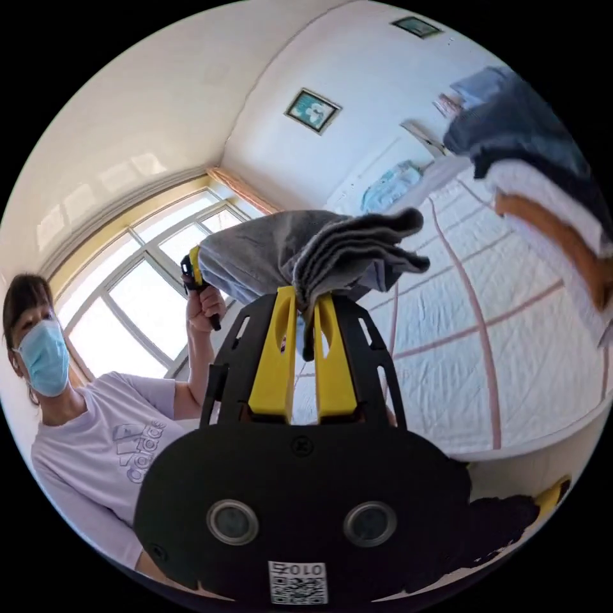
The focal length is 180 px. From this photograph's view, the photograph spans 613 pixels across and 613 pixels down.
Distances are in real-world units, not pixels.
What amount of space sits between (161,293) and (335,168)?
98.85 inches

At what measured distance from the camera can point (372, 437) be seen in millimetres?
46

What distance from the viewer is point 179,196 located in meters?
1.980

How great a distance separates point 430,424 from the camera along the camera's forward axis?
20.1 cm

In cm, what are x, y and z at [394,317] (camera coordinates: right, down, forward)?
(21.7, 0.9, 41.3)

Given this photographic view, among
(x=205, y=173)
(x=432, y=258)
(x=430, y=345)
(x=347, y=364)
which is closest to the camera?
(x=347, y=364)

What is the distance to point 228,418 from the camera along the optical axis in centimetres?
5.6

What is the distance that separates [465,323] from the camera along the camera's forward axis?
0.226 m

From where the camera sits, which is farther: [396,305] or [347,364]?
[396,305]

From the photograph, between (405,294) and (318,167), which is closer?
(405,294)

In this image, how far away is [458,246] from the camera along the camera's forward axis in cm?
34.0

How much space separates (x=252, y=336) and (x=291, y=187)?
2810mm

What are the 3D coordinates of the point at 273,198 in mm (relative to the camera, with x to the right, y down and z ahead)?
(-513, -1788, 2432)

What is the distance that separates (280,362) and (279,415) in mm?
23

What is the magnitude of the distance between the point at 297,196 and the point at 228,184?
42.87 inches

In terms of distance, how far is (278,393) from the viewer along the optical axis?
2.54 inches

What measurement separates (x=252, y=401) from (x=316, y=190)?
2.681 m

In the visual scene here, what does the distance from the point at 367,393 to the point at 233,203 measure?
325.6 cm

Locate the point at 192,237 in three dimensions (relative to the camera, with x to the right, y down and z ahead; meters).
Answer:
(-1.498, -0.999, 1.953)

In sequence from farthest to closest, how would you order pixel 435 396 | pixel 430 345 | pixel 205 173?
pixel 205 173, pixel 430 345, pixel 435 396

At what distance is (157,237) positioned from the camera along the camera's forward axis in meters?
1.640

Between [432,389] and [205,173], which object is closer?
[432,389]

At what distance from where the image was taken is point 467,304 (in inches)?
9.48
